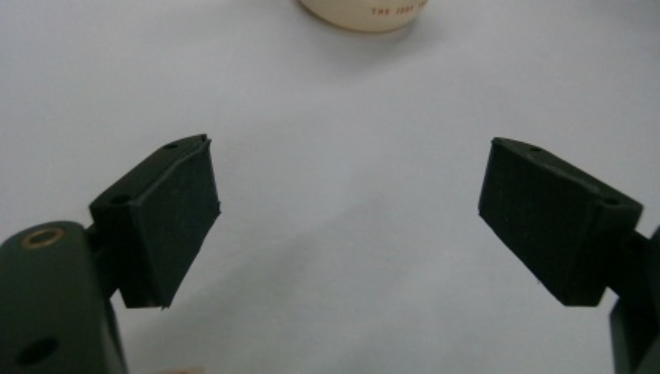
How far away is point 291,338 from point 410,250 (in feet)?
0.210

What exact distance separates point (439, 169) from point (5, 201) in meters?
0.194

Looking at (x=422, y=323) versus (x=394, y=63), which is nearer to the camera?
(x=422, y=323)

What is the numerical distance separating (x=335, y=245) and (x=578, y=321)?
11.2cm

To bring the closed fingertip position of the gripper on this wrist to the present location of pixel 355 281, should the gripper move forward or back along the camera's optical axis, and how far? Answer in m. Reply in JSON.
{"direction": "forward", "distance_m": 0.033}

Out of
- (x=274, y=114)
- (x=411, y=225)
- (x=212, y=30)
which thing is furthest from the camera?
(x=212, y=30)

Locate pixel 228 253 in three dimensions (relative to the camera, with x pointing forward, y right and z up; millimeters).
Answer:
(136, -41, -27)

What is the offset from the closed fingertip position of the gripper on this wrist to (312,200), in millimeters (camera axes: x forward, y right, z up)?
(49, -13, -11)

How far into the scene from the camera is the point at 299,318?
128mm

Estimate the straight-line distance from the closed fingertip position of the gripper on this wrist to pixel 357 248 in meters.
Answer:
0.052

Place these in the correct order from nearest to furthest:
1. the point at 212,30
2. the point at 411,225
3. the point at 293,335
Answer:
the point at 293,335 < the point at 411,225 < the point at 212,30

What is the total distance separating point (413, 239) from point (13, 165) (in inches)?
6.90

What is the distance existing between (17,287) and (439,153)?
177 mm

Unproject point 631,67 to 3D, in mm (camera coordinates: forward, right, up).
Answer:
(270, 242, 96)

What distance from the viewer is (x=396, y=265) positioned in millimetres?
147

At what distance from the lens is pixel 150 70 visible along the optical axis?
0.600 feet

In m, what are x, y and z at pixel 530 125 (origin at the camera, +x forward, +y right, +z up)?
(0.212, 0.126, 0.039)

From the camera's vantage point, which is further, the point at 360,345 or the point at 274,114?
the point at 274,114

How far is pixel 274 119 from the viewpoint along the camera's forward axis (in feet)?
0.591

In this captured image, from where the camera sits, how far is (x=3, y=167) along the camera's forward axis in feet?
0.458

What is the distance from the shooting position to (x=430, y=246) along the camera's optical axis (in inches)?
6.10

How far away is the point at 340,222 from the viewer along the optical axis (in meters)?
0.154

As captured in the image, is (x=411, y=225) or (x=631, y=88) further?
(x=631, y=88)

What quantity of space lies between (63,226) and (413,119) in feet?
0.567

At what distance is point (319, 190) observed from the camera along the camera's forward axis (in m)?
0.161

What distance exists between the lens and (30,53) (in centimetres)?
17.5

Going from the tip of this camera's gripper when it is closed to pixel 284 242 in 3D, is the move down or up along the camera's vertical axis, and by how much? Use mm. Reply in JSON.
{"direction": "down", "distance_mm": 28}
